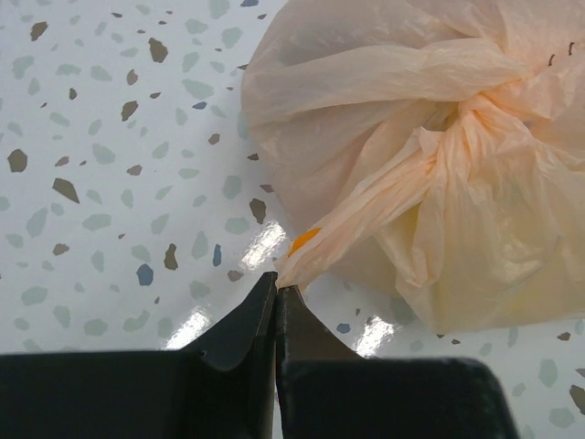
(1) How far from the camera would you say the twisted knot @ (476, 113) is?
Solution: 0.157 metres
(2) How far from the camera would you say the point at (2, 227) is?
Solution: 0.260 metres
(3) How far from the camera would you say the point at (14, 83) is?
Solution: 0.284 metres
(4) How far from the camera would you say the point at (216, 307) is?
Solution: 0.256 metres
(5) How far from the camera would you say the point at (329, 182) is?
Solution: 0.209 metres
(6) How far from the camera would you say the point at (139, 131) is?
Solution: 0.282 metres
